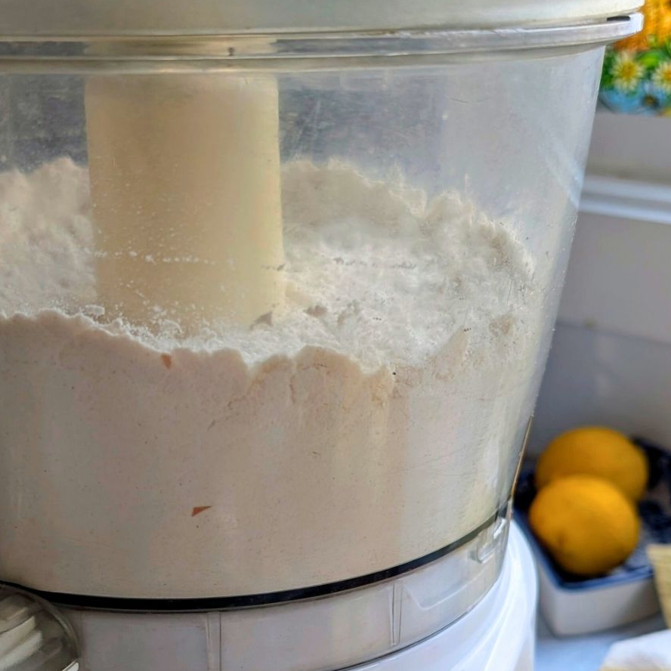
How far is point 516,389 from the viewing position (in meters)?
0.33

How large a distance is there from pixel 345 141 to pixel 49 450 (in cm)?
12

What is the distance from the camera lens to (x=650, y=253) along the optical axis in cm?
69

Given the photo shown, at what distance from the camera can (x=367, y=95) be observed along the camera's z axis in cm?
25

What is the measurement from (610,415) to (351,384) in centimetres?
53

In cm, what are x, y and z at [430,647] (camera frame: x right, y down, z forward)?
(4, 12, 33)

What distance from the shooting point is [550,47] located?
0.86ft

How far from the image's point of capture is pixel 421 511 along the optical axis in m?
0.30

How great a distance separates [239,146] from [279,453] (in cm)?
9

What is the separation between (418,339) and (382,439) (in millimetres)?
33

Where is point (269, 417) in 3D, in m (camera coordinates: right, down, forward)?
(-0.02, 0.02, 0.26)

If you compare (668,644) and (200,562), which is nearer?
(200,562)

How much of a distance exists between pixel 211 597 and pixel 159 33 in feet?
0.55

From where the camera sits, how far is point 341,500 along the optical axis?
0.28 meters

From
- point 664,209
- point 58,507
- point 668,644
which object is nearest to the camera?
point 58,507

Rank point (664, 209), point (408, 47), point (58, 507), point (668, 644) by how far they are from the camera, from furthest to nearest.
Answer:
point (664, 209) → point (668, 644) → point (58, 507) → point (408, 47)

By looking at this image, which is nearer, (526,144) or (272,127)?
(272,127)

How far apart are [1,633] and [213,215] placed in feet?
0.47

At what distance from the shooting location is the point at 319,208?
0.86 feet

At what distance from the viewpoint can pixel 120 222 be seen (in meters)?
0.24

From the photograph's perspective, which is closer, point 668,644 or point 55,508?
point 55,508

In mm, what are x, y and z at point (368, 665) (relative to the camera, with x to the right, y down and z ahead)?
(12, 116, 315)

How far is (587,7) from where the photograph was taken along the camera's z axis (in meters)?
0.26
